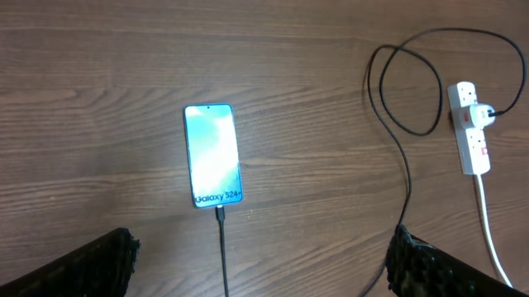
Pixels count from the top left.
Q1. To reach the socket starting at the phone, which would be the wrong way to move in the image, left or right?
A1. left

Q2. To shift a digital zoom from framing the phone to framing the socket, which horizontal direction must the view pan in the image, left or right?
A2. right

